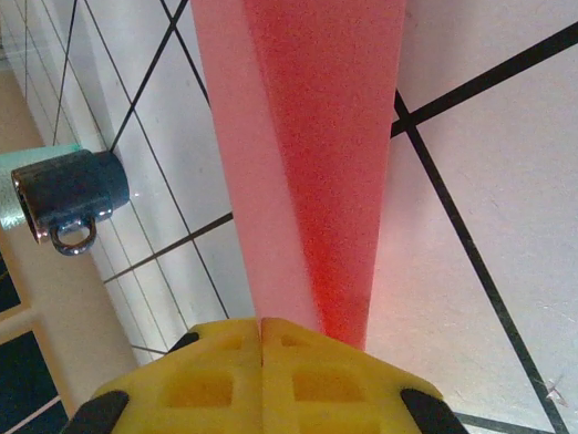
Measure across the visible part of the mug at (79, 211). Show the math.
Physical size: about 7.7 cm
Endpoints: (61, 156), (91, 245)
Size in the image = sqrt((91 - 61)^2 + (245 - 156)^2) = 94 px
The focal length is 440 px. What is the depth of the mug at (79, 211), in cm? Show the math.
Depth = focal length * physical size / size in the image = 440 * 7.7 / 94 = 36.0 cm
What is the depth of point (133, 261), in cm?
45.9
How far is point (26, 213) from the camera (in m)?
0.349
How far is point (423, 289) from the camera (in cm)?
14.6
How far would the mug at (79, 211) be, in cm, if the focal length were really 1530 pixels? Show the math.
Depth = focal length * physical size / size in the image = 1530 * 7.7 / 94 = 125.3 cm
